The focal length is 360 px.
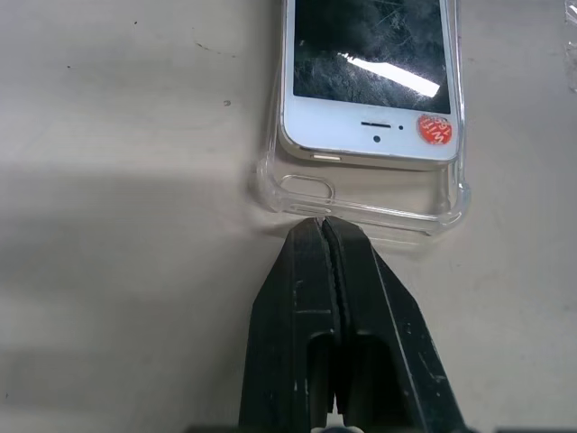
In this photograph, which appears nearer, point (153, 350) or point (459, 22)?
point (153, 350)

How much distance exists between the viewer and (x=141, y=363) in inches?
3.43

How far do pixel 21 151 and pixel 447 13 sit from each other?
0.138 m

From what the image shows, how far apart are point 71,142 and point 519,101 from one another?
0.143 m

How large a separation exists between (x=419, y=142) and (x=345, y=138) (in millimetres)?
21

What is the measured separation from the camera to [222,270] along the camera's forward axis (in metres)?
0.096

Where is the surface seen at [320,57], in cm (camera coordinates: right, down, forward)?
(0.9, -4.7, 10.3)

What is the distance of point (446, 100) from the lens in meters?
0.105

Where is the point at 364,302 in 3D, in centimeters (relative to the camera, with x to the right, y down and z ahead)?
(1.4, 1.5, 6.3)

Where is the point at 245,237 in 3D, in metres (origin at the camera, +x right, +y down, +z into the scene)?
(-0.012, 0.006, 0.099)

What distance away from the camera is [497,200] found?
0.105 metres

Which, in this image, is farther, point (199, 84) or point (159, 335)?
point (199, 84)

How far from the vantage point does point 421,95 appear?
0.104m

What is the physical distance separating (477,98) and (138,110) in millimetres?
110

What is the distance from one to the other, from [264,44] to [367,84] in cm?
4.0

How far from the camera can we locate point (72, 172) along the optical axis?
101mm

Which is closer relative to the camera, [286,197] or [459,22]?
[286,197]

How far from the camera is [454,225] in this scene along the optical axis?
0.104m

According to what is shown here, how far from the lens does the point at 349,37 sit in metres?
0.106

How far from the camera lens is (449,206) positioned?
10.6 cm
